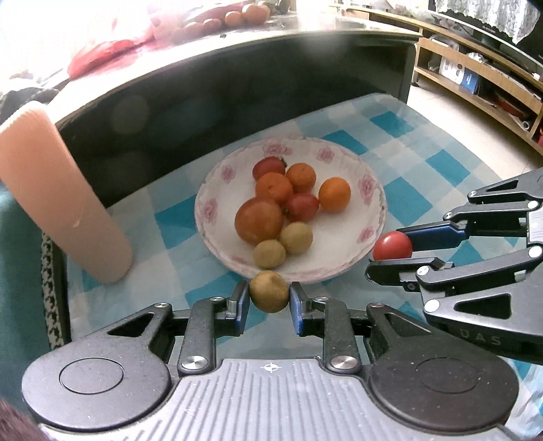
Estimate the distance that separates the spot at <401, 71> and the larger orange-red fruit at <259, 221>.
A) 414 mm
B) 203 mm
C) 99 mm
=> A)
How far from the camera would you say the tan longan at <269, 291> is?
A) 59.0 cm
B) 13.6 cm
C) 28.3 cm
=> B)
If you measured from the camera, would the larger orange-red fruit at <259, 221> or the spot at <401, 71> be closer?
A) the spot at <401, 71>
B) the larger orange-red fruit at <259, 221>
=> B)
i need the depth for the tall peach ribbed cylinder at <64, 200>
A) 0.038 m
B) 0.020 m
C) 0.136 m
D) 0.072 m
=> C)
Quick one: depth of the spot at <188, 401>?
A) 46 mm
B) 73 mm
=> A)
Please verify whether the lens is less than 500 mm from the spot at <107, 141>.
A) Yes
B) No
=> A)
